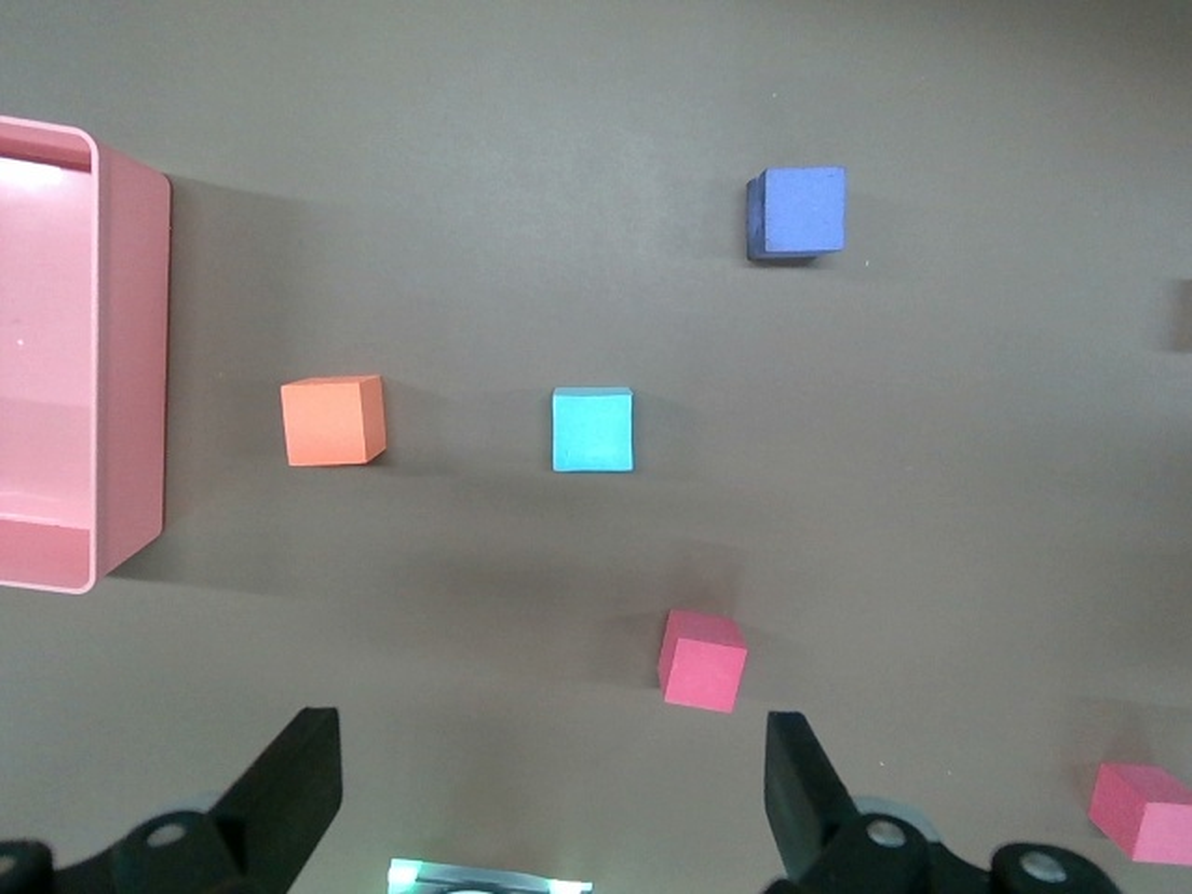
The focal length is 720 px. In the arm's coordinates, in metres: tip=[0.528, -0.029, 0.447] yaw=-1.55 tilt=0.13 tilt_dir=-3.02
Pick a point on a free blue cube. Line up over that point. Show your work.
Free blue cube: at (593, 418)
Where the gripper would land: (581, 422)
Offset right in the picture ≈ 0.009 m
Offset up in the picture ≈ 0.003 m
Picture right, in the arm's axes = (cos(yaw), sin(yaw)) = (cos(-1.55), sin(-1.55)) = (0.021, -1.000)
Picture up, in the arm's axes = (-sin(yaw), cos(yaw)) = (1.000, 0.021)
Move = offset right · picture right + offset up · picture up = 0.009 · (0.021, -1.000) + 0.003 · (1.000, 0.021) = (0.003, -0.009) m
Goal = tip + move = (0.528, -0.029) + (0.003, -0.009) = (0.531, -0.038) m
Distance to move = √(0.003² + (-0.009)²) = 0.009 m
Already lined up (within 0.02 m)? 0.009 < 0.02, so yes
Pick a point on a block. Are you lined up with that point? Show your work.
Block: at (332, 414)
Where the gripper would land: (581, 422)
Offset right in the picture ≈ -0.188 m
Offset up in the picture ≈ 0.011 m
Picture right, in the arm's axes = (cos(yaw), sin(yaw)) = (cos(-1.55), sin(-1.55)) = (0.021, -1.000)
Picture up, in the arm's axes = (-sin(yaw), cos(yaw)) = (1.000, 0.021)
Move = offset right · picture right + offset up · picture up = -0.188 · (0.021, -1.000) + 0.011 · (1.000, 0.021) = (0.007, 0.188) m
Goal = tip + move = (0.528, -0.029) + (0.007, 0.188) = (0.535, 0.159) m
Distance to move = √(0.007² + 0.188²) = 0.188 m
Lined up (within 0.02 m)? 0.188 ≥ 0.02, so no
